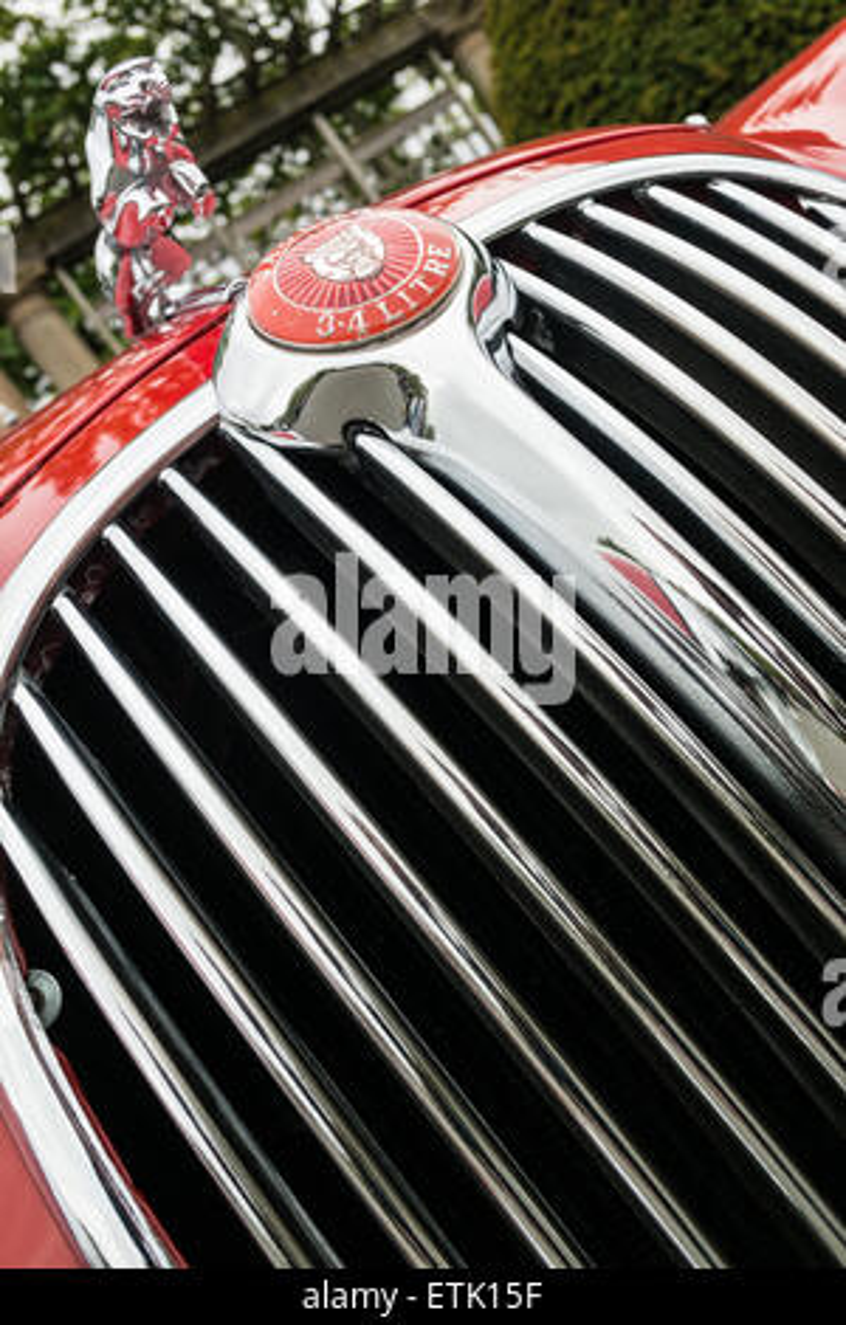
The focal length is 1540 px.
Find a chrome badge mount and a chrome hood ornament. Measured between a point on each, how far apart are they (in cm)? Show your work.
Chrome badge mount: pixel (365, 334), depth ≈ 35.8 cm
Chrome hood ornament: pixel (139, 190), depth ≈ 45.1 cm
Offset across the image ≈ 9.3 cm
Depth offset = 45.1 − 35.8 = 9.3 cm
Distance = √(offset across the image² + depth offset²) = √(9.3² + 9.3²) = 13.2 cm
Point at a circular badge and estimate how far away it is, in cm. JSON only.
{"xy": [353, 280], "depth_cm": 36.6}
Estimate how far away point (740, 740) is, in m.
0.314
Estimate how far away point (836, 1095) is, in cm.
30.0
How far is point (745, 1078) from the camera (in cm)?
30.9
